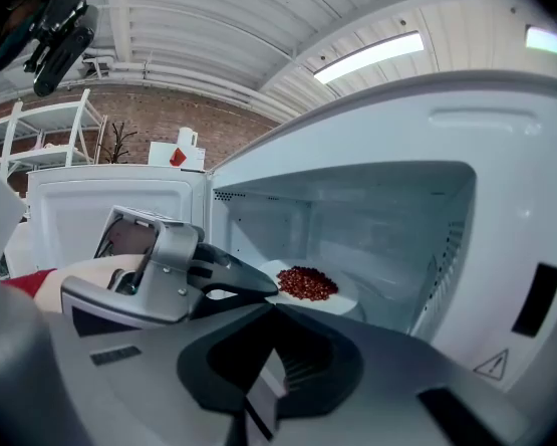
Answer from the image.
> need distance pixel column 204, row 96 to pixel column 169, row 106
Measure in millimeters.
About 500 mm
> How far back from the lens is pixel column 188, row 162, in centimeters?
About 119.5 cm
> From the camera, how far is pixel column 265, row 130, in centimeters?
About 223.3 cm
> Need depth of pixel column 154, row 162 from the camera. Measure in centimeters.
About 101.4 cm
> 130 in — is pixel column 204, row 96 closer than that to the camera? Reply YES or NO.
YES
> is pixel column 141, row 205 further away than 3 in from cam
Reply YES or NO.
YES
